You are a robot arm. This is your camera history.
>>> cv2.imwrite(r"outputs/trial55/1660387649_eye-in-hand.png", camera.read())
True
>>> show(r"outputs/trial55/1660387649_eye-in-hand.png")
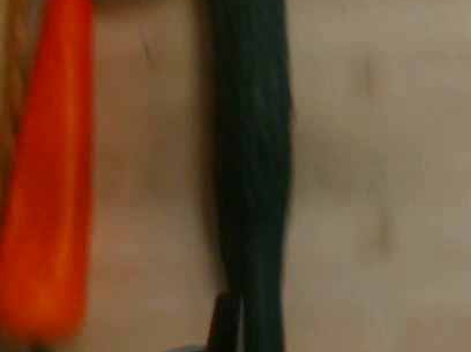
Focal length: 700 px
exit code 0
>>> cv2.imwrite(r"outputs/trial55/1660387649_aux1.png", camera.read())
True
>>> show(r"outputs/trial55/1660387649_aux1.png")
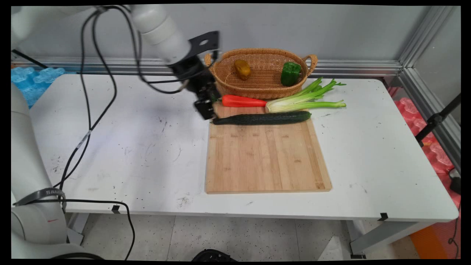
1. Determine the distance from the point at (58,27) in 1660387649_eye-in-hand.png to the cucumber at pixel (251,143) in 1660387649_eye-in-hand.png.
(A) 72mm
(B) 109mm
B
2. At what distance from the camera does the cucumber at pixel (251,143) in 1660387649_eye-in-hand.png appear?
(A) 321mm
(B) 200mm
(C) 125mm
A
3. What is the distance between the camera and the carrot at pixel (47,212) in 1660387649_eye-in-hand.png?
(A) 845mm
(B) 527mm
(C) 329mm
C
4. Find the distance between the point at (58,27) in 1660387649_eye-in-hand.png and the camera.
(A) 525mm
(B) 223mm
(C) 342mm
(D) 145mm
C
